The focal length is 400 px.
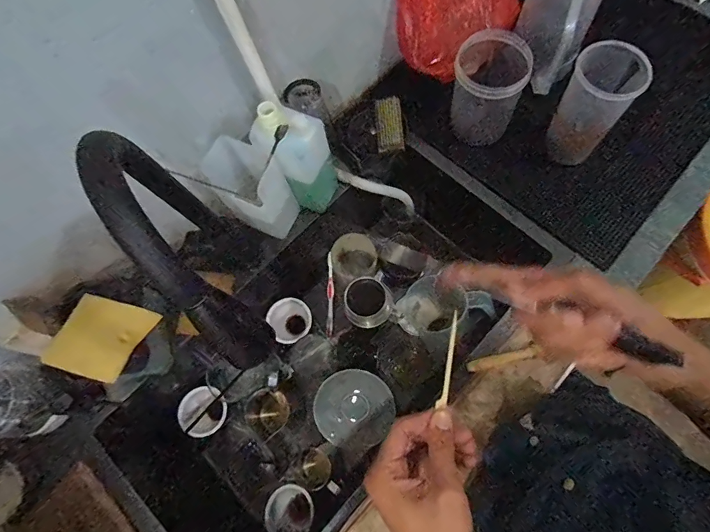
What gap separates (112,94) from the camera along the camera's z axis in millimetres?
467

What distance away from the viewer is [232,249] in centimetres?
67.5

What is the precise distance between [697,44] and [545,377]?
830 millimetres

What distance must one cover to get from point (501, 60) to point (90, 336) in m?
0.72

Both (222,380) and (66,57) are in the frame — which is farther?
(222,380)

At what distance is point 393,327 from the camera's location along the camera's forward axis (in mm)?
803

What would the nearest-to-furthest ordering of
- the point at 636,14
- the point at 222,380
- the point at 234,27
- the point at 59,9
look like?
the point at 59,9 → the point at 234,27 → the point at 222,380 → the point at 636,14

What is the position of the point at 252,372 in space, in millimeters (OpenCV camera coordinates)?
(-192, 204, 786)

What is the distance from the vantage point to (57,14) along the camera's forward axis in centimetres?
38.5

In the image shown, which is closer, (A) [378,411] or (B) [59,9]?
(B) [59,9]

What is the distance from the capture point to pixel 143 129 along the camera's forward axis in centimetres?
52.1

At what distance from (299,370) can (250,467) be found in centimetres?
19.5

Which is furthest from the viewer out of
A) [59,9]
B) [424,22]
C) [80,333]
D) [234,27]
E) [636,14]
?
[636,14]

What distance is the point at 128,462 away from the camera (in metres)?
0.62

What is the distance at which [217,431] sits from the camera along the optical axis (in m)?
0.71

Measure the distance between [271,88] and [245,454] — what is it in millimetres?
597

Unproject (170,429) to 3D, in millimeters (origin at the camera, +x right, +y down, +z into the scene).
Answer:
(-292, 264, 670)

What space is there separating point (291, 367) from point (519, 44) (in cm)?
70.8

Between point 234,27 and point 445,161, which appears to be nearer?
point 234,27

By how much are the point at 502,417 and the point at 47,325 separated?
63.6cm

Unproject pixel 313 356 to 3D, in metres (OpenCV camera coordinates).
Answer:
(-0.083, 0.193, 0.859)

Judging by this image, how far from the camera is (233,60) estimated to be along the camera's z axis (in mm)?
537

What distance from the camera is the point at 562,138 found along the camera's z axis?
680 millimetres
